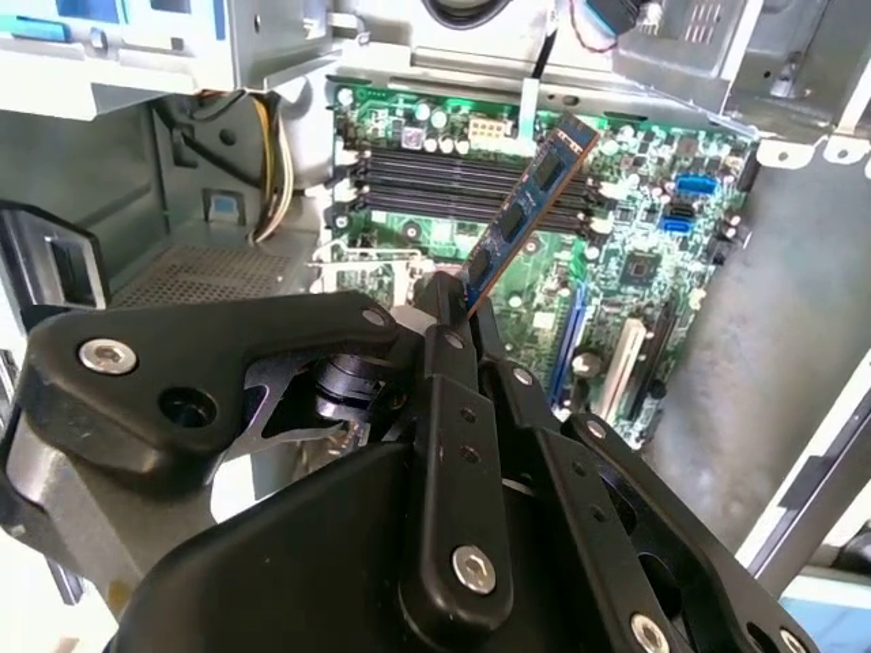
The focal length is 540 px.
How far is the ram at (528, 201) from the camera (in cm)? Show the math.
True span ≈ 5.2 cm
Endpoints: (465, 293), (583, 123)
Span in pixels = √((583 − 465)² + (293 − 123)²) = 207 px
Distance = focal length × true span / span in pixels = 540 × 5.2 / 207 = 13.6 cm
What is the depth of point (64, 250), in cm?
19.6
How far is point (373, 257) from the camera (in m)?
0.34
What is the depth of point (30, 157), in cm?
21.0
